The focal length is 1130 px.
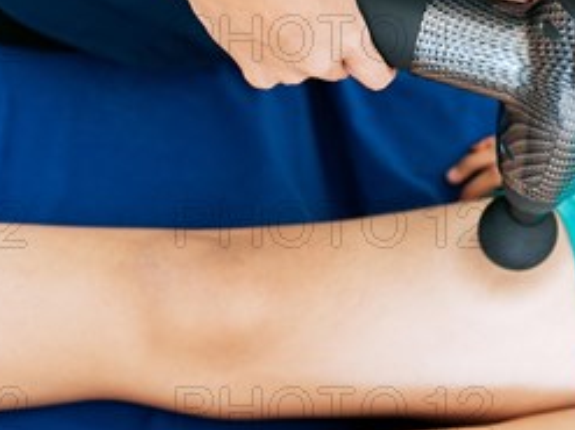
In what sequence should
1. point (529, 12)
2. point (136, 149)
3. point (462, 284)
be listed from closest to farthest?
point (529, 12) < point (462, 284) < point (136, 149)

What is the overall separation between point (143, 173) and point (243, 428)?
12.9 inches

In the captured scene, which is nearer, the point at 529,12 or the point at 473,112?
the point at 529,12

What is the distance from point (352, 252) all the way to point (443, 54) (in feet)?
0.87

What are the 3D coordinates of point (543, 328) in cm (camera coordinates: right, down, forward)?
(23, 10, 101)

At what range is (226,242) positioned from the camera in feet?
3.54

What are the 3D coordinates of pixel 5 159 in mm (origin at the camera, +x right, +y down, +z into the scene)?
(-309, -61, 1296)

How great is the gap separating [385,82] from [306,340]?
277 mm

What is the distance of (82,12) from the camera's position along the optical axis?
1242 mm

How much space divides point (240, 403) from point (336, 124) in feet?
1.49

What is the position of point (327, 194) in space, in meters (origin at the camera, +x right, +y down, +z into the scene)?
(0.05, -0.02, 1.36)

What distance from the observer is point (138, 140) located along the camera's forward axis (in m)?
1.32

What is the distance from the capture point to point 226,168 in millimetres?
1312

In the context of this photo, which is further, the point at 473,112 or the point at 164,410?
the point at 473,112

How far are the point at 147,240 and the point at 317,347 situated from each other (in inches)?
7.4

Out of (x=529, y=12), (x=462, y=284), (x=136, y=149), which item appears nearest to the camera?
(x=529, y=12)

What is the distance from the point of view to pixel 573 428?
976mm

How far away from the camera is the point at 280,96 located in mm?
1393

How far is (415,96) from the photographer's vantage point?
145 cm

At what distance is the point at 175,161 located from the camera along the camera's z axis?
1.31 m

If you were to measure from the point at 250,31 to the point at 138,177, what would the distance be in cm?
48

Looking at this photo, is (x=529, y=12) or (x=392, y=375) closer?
(x=529, y=12)

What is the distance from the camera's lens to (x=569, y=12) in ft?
2.58
